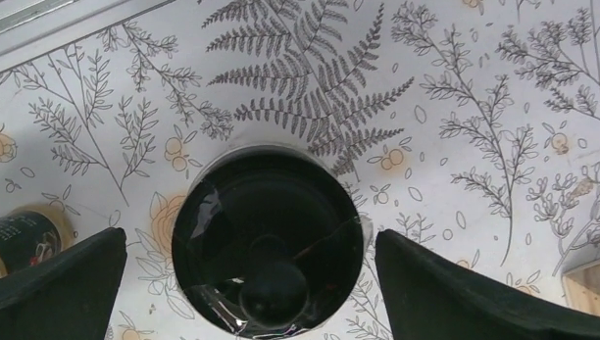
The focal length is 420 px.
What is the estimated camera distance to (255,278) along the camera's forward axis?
0.320 ft

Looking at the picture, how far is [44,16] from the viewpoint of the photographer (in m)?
0.245

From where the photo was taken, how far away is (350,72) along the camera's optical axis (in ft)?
0.773

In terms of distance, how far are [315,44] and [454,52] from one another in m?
0.076

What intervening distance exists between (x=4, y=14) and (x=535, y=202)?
0.342 metres

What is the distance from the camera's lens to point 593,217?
262mm

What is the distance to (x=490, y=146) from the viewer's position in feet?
0.820

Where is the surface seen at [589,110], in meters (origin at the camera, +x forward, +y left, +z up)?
(0.253, -0.161, 0.033)

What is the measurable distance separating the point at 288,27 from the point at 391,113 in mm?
73

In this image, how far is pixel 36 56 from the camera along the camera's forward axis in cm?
21.7

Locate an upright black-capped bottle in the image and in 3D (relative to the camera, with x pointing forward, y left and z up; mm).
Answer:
[267, 237], at (122, 10, -20)

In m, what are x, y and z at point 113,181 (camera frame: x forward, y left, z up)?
(0.228, 0.106, -0.007)

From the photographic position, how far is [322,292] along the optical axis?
0.418 feet

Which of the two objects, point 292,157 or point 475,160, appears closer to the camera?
point 292,157

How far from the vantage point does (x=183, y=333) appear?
244 mm

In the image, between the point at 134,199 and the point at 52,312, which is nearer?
the point at 52,312

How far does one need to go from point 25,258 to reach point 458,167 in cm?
23.0

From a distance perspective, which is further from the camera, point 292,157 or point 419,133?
point 419,133
